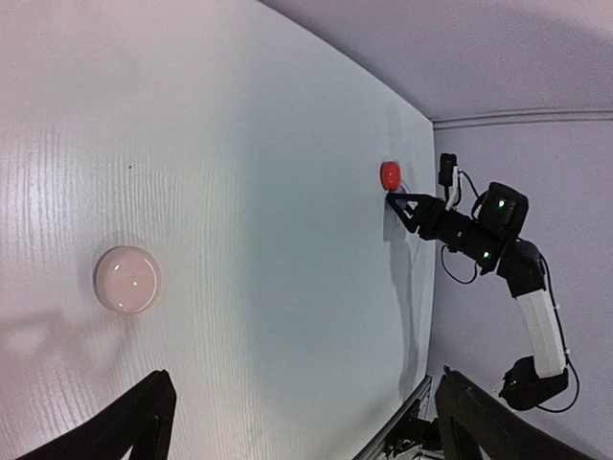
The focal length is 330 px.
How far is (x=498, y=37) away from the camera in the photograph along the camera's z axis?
1.164 ft

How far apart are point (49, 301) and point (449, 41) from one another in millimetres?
546

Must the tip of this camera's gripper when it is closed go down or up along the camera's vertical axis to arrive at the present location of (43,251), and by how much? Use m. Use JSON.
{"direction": "up", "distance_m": 0.036}

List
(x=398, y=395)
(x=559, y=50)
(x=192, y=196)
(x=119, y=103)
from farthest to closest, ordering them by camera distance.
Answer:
1. (x=398, y=395)
2. (x=559, y=50)
3. (x=192, y=196)
4. (x=119, y=103)

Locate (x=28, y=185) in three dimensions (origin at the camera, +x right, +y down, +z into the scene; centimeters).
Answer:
(-17.8, -2.6, 15.8)

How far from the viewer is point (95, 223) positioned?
0.198 m

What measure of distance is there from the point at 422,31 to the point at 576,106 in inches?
20.48

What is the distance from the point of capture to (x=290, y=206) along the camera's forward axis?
0.360m

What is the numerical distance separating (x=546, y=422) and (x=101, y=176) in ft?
3.598

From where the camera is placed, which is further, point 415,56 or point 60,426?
point 415,56

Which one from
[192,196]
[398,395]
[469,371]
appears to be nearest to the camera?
[192,196]

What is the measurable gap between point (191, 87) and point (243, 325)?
227 millimetres

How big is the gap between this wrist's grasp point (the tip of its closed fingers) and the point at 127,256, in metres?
0.174

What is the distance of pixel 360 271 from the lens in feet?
1.600

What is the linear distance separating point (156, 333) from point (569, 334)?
90.6cm

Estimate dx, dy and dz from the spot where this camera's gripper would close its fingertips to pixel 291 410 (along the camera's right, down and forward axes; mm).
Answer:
(-16, 179, 274)

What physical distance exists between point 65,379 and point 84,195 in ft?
0.439

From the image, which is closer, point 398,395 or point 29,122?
point 29,122

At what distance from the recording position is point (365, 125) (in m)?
0.490

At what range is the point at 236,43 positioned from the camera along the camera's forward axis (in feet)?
0.945

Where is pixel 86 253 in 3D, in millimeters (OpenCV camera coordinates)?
(-151, 19, 193)

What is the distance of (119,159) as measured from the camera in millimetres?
210

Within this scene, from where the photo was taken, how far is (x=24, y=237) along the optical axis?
15.7 cm

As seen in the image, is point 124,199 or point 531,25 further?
point 531,25

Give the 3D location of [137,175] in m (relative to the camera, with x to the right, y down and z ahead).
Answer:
(-0.126, -0.038, 0.223)

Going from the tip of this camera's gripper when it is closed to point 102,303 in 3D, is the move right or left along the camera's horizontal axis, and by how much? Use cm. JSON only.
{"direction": "left", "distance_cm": 14.4}

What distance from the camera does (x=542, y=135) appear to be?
653 mm
